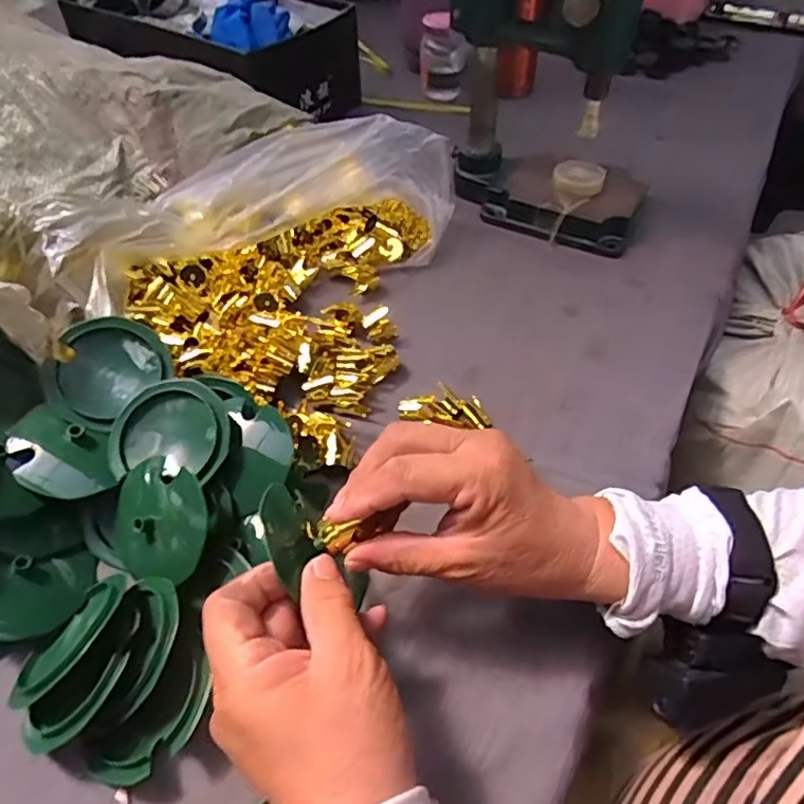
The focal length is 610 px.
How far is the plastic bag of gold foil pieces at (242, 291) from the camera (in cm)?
51.2
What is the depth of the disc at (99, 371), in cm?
40.0
